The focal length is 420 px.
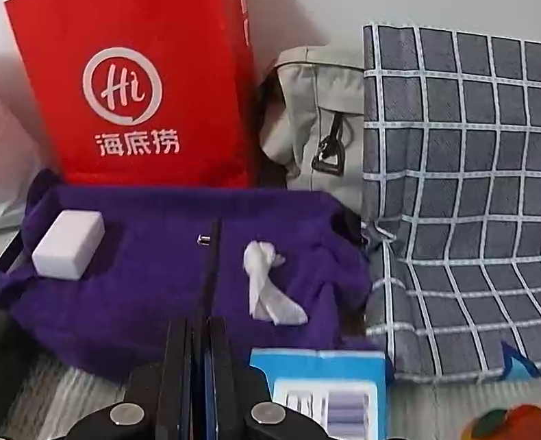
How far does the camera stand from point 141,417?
0.072 metres

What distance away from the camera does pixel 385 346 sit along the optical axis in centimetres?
29.8

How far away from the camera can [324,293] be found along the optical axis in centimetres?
33.5

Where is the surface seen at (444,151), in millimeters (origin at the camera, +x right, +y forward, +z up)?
(151, 338, 58)

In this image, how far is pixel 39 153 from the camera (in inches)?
18.44

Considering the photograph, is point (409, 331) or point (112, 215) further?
point (112, 215)

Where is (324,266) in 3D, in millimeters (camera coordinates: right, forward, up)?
(46, 353, -39)

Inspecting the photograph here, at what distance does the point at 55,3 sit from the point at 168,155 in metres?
0.199

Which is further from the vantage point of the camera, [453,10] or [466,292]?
[453,10]

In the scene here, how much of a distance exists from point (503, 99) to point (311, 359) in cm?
28.1

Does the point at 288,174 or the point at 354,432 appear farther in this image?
the point at 288,174

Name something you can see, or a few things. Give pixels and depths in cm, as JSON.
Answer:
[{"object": "tissue", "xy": [268, 284], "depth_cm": 35.9}, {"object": "purple cloth", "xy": [161, 291], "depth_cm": 37.8}, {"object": "white block", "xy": [69, 247], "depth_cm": 37.5}, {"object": "blue box", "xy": [326, 394], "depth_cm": 23.7}]

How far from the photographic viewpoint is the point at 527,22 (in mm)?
420

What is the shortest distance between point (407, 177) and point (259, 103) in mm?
195

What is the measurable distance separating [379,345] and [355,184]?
17.1 cm

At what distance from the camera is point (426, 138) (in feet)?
1.094

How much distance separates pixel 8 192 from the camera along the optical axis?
43.3cm

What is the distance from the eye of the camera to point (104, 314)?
35.5 centimetres
